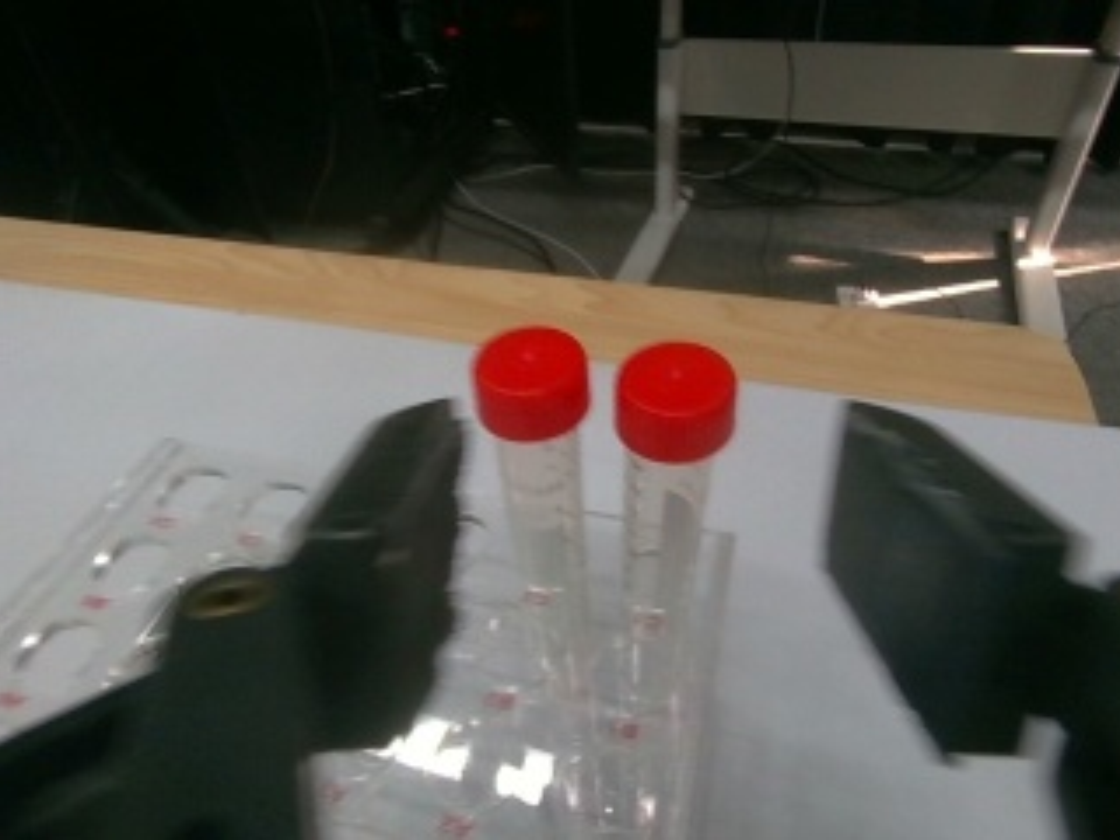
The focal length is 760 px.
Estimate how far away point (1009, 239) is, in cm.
155.2
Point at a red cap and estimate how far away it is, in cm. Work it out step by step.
Pixel: (677, 379)
Edges: (617, 402), (733, 402)
Size in the image = 733 - 617 = 116 px
True size ≈ 1.9 cm
Distance = focal length * true size / size in the image = 760 * 1.9 / 116 = 12.4 cm
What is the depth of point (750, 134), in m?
2.008
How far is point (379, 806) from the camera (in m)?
0.136
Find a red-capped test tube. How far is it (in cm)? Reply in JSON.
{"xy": [530, 390], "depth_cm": 12.8}
